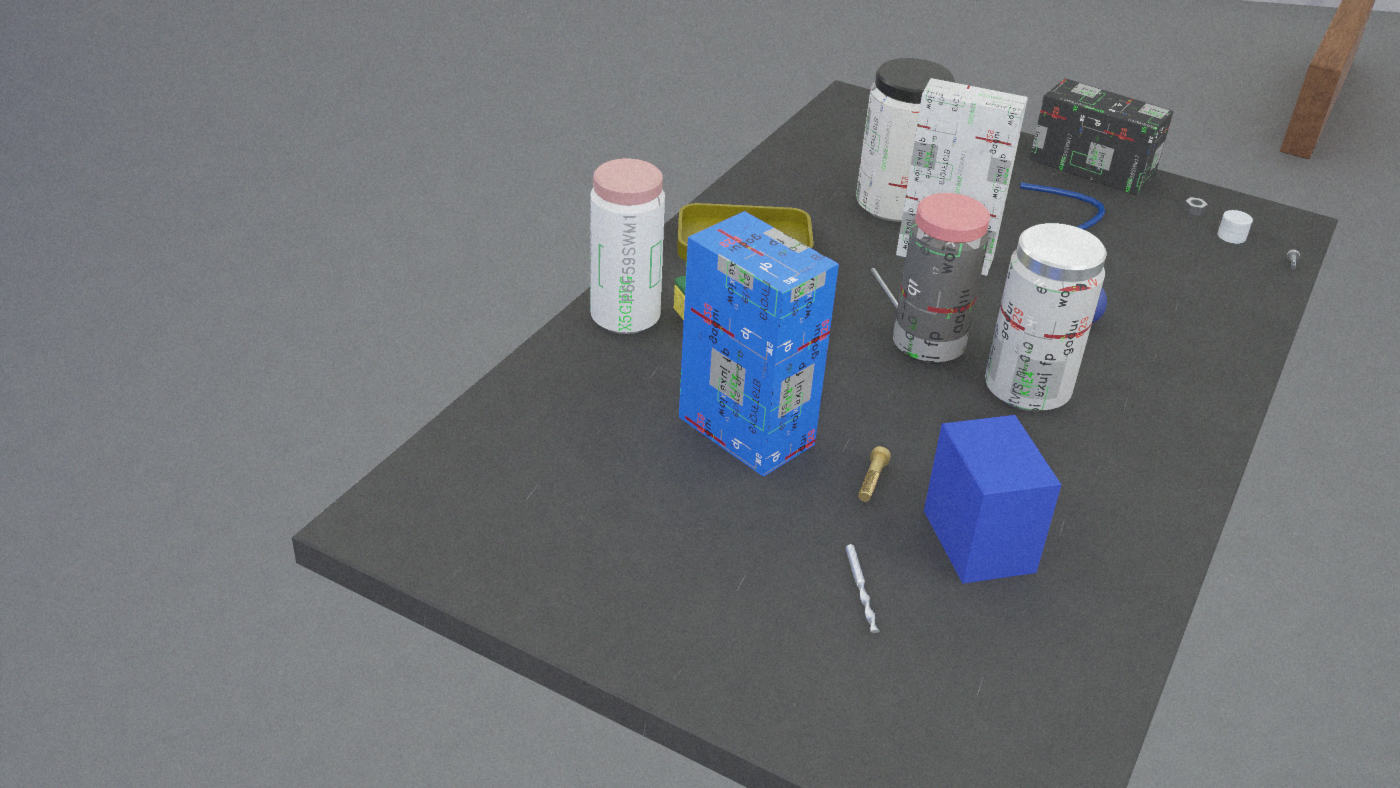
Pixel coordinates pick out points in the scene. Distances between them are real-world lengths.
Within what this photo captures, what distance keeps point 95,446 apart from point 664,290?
1.565 metres

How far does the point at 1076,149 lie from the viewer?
1459 mm

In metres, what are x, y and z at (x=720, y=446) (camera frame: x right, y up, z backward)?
(0.016, -0.042, -1.082)

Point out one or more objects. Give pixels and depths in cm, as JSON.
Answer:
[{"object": "jar", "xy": [941, 277], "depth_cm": 112.6}, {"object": "box", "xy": [963, 151], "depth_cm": 123.9}]

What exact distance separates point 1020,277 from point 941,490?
0.198 m

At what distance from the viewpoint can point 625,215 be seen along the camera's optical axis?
3.669ft

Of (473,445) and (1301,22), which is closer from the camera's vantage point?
(473,445)

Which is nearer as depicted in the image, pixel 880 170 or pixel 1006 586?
pixel 1006 586

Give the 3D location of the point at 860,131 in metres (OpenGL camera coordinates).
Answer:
(0.182, 0.297, -1.533)

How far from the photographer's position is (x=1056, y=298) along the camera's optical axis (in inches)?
41.87

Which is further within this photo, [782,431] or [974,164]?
[974,164]

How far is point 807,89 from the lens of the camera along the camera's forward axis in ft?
12.183

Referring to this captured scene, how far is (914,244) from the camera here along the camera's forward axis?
1.130 m

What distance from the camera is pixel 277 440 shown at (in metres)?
2.447

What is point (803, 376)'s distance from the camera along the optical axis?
3.365 ft

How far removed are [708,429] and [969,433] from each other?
8.58 inches

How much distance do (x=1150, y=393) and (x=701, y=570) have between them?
0.452 metres

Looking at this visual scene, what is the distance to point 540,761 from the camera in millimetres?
1926
